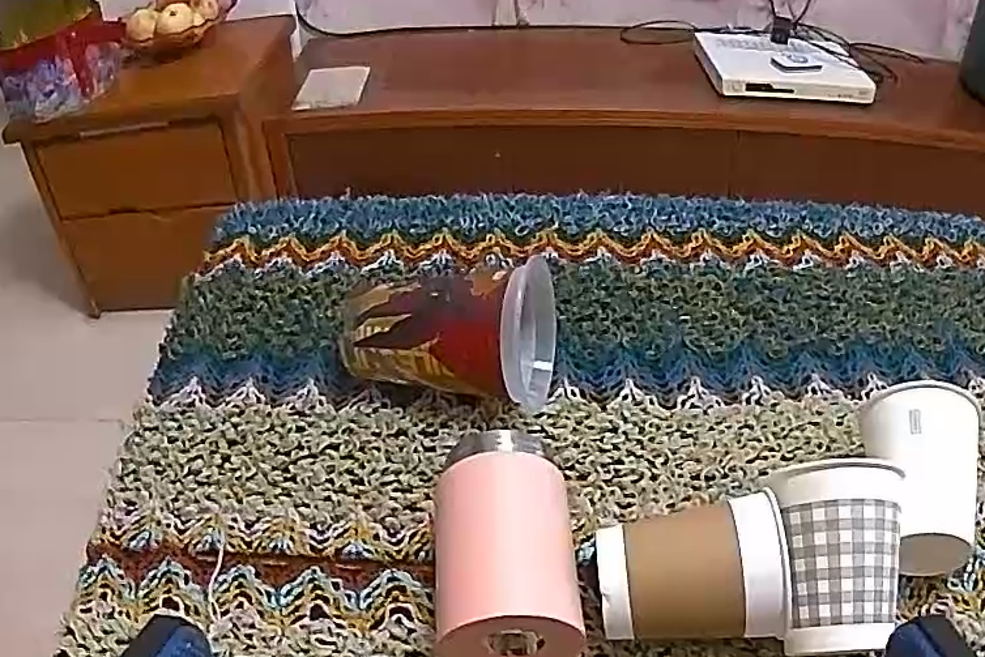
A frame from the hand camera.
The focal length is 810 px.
Toward the pink tumbler at pixel [508, 570]: must the brown-sleeved paper cup at pixel [689, 567] shift left or right in the frame?

left

Please say whether the checked cup at pixel [845, 554] appears left or right of the pink tumbler at pixel [508, 570] in the photo.

right

Is the red patterned cup at pixel [453, 338] more than 15 cm in width?

no

How does the pink tumbler at pixel [508, 570] compare with the wooden TV cabinet at pixel [669, 136] in distance from the camera? Answer farther or closer.

closer

Left or right: in which direction does the white cup at pixel [924, 469] need to move to be horizontally centred, with the camera kept still?

left

To end up at the red patterned cup at pixel [453, 338], should the brown-sleeved paper cup at pixel [689, 567] be nudged left or right?

left

